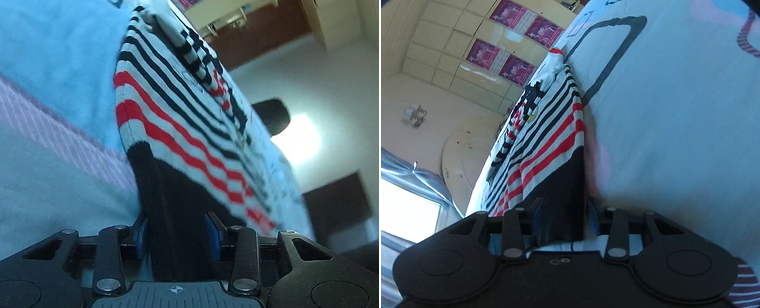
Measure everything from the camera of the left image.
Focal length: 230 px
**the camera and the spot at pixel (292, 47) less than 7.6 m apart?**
Yes

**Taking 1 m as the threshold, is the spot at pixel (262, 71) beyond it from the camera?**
Yes

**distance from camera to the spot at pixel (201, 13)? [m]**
~2.51 m

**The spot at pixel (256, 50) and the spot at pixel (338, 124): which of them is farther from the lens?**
The spot at pixel (256, 50)

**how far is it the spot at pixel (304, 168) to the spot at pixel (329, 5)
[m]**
~2.31 m

